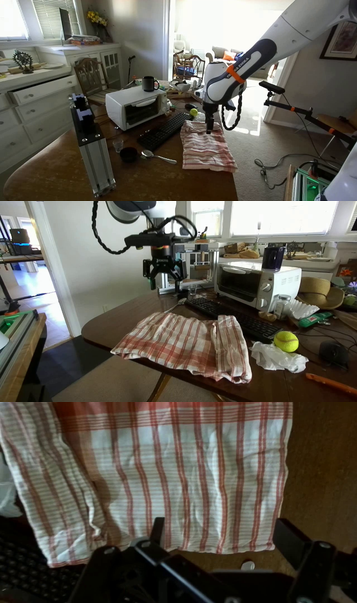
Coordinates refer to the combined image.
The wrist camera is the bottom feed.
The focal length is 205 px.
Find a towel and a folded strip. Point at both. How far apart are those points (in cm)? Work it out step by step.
Towel: at (189, 477), depth ≈ 29.4 cm
Folded strip: at (53, 494), depth ≈ 30.0 cm
Difference in the image plane ≈ 20.1 cm
Depth difference = 30.0 - 29.4 = 0.6 cm
Total distance = √(difference in the image plane² + depth difference²) = √(20.1² + 0.6²) = 20.1 cm
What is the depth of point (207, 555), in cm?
36.7
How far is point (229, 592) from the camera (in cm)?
7.3
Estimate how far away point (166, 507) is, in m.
0.31
